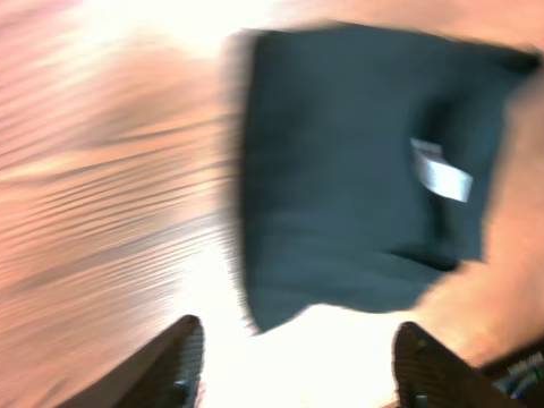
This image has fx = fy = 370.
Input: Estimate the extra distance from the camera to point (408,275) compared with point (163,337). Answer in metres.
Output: about 0.198 metres
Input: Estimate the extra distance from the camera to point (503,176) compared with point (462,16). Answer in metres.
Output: about 0.058 metres
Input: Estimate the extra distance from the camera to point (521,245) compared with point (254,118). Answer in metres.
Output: about 0.105 metres
